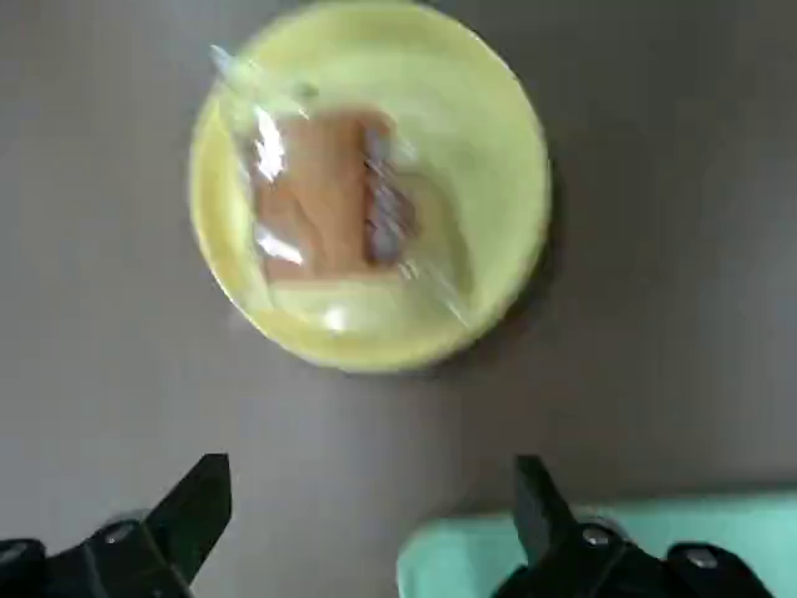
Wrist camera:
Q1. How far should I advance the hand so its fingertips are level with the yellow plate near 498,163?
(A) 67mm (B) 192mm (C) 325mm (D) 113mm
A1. (D)

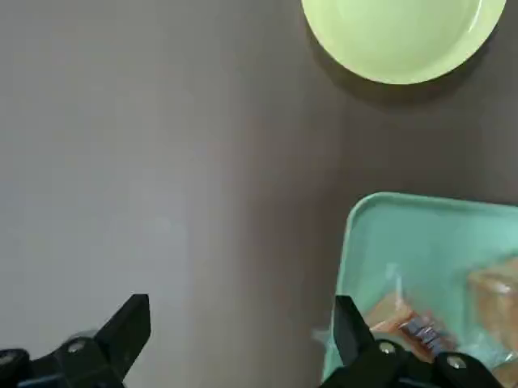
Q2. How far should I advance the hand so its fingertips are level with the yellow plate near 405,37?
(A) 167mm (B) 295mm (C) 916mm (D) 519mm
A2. (A)

